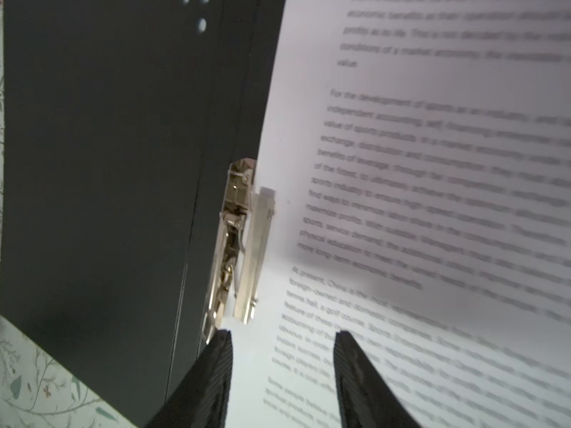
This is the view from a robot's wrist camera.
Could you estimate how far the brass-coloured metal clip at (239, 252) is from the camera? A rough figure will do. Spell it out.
one hundred forty-four millimetres
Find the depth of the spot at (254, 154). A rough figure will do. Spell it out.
one hundred thirty-five millimetres
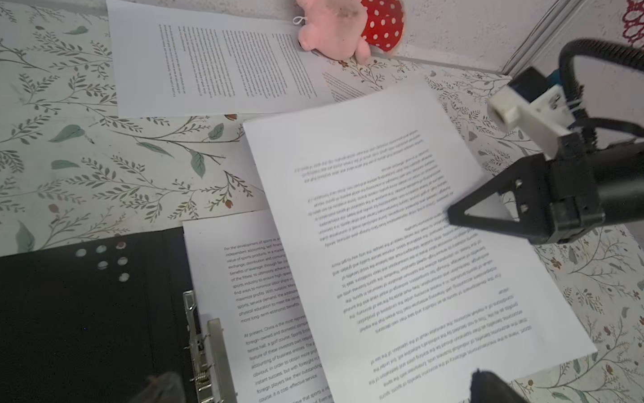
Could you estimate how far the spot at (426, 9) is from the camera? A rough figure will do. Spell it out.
six hundred thirty-two millimetres
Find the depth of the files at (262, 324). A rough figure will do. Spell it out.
two hundred seventy-nine millimetres
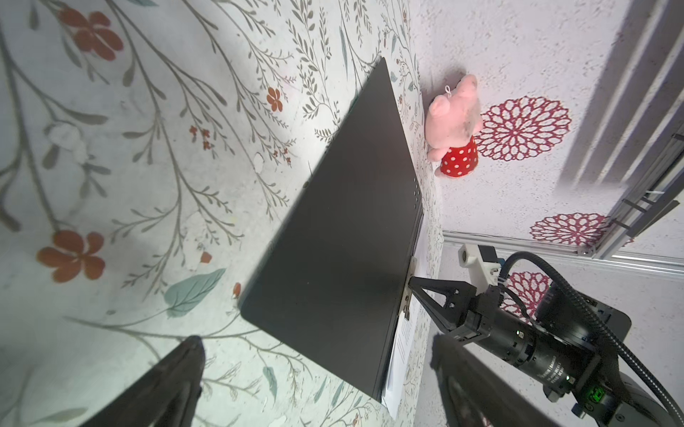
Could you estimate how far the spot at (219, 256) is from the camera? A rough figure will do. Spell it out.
one hundred thirty-four millimetres
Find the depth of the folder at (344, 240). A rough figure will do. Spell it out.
two hundred forty-five millimetres
